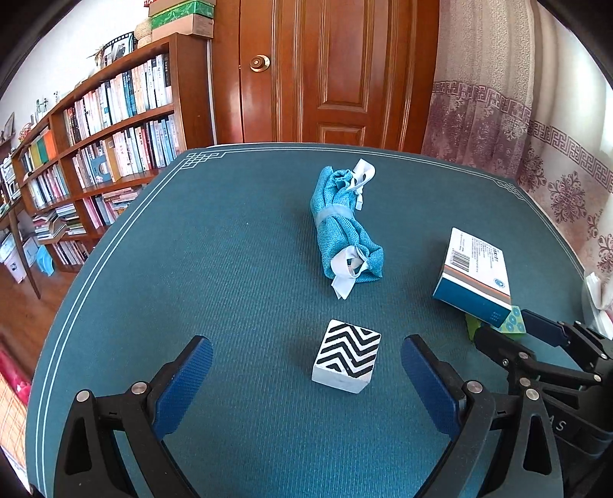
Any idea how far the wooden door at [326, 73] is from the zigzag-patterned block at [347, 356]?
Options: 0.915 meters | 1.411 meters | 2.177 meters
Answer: 0.915 meters
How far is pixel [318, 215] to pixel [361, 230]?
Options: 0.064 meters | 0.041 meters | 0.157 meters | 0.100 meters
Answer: 0.041 meters
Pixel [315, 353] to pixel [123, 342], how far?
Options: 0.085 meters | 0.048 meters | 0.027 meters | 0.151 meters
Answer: 0.151 meters
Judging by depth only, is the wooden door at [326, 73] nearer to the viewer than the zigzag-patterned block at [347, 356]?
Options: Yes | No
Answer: No
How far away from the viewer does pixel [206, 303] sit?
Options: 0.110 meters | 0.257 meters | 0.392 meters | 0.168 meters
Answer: 0.168 meters
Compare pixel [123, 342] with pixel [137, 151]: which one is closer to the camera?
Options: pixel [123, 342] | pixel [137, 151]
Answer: pixel [123, 342]
